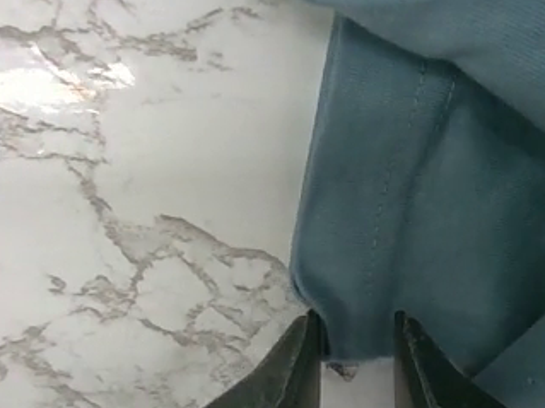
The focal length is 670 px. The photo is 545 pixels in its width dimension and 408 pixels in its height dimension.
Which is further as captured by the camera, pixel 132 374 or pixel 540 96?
pixel 132 374

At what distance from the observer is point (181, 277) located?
145 mm

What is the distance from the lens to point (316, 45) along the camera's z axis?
13.2 centimetres

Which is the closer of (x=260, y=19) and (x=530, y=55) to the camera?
(x=530, y=55)

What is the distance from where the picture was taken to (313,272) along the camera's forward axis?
0.468 feet

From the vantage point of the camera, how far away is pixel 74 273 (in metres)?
0.143

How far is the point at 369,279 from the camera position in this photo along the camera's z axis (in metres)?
0.143

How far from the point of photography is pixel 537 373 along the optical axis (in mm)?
123

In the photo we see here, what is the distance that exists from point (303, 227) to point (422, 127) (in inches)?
1.27

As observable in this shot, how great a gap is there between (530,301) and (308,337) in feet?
0.174

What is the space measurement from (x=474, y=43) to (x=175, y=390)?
100 mm

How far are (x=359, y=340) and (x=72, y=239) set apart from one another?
65 millimetres

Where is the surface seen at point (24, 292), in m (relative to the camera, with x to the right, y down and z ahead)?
(-0.050, 0.018, 0.144)

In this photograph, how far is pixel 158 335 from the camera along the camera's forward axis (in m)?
0.149

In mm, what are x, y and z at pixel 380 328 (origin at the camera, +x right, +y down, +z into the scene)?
(24, 28, 148)

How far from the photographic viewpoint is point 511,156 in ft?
0.445

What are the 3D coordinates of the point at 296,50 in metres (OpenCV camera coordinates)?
(0.005, -0.030, 0.132)

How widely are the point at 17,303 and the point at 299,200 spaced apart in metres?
0.062

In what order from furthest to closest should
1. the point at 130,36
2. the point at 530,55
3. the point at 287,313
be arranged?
the point at 287,313 > the point at 130,36 > the point at 530,55

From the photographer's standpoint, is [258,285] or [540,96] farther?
[258,285]

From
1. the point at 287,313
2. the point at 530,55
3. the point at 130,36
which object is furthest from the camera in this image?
the point at 287,313

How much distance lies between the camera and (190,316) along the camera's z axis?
0.487ft
